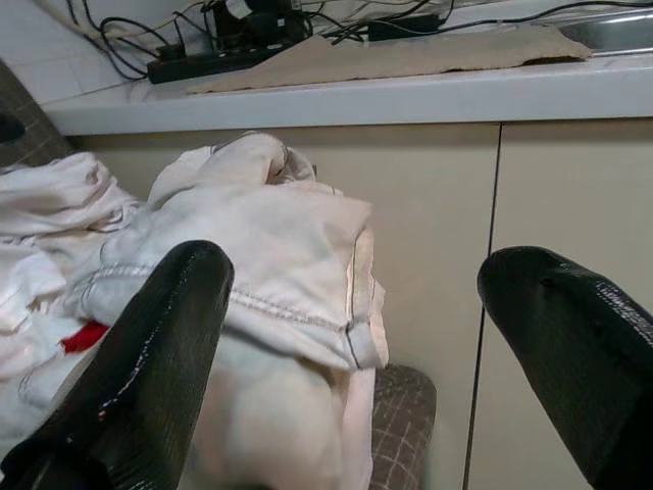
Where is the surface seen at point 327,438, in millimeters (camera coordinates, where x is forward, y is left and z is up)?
(216, -1, -103)

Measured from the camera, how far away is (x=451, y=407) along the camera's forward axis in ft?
1.720

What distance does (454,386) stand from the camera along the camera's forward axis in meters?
0.503

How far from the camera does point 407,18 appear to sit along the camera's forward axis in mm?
741

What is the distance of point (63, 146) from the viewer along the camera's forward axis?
1.740 feet

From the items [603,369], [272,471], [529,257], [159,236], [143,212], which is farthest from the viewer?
[143,212]

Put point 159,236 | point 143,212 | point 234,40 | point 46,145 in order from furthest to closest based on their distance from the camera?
point 234,40, point 46,145, point 143,212, point 159,236

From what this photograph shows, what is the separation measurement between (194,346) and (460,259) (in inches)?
14.92

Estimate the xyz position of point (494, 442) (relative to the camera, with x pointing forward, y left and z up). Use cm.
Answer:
(52.8, -21.8, -25.8)

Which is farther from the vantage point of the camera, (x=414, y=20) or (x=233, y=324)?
(x=414, y=20)

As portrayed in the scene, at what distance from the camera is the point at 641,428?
58mm

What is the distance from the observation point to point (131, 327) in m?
0.067

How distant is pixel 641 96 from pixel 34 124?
62.7cm

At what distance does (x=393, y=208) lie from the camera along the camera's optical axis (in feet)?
1.379

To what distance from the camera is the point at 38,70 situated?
1.948 feet

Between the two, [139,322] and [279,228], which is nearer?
[139,322]

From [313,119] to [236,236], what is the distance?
0.203 metres

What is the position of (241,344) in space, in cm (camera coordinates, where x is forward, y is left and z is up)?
(20.3, 4.1, -5.0)

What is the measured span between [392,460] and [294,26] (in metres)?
0.713

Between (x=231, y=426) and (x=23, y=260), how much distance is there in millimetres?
242

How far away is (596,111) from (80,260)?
1.359 ft

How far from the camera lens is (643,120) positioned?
11.90 inches

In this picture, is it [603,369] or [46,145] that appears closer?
[603,369]
